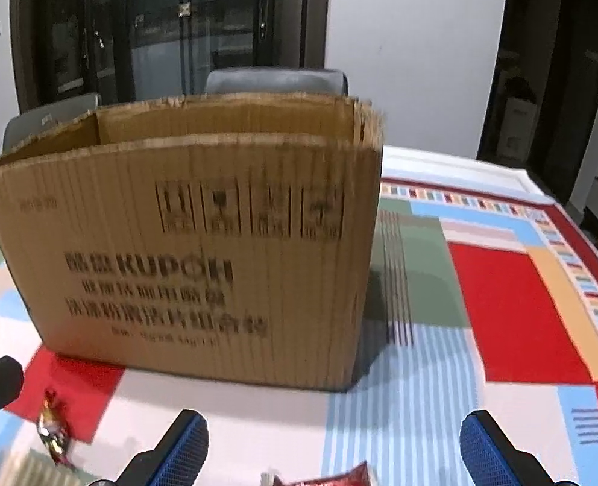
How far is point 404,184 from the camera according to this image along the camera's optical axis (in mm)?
502

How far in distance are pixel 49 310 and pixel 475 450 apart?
0.831 feet

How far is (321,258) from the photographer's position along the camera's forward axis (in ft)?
0.538

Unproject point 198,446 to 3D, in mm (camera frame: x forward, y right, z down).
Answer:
(98, -32, 60)

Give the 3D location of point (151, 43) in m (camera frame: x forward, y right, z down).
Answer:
(1.378, -0.651, -0.896)

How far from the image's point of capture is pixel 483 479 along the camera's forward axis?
79 millimetres

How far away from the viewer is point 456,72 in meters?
1.140

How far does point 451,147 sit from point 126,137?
4.129 ft

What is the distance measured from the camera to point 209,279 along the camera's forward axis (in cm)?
17.8

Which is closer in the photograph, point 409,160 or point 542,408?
point 542,408

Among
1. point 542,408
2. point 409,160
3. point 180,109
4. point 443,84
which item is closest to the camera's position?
point 542,408

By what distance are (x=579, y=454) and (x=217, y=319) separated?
247 millimetres

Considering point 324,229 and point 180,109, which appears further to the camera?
point 180,109

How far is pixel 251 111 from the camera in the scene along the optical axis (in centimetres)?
27.7

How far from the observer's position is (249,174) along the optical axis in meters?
0.148

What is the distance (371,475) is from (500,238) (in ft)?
1.069

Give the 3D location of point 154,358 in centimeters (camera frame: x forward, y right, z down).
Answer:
(21.9, -9.5, 7.1)

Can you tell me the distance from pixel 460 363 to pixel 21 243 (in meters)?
0.302

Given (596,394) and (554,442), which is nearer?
(554,442)

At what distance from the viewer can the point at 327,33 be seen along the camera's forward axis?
1163 mm

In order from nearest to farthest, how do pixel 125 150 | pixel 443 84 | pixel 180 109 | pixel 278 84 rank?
pixel 125 150 < pixel 180 109 < pixel 278 84 < pixel 443 84

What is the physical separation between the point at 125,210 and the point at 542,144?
11.489ft

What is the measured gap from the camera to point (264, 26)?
126.2cm
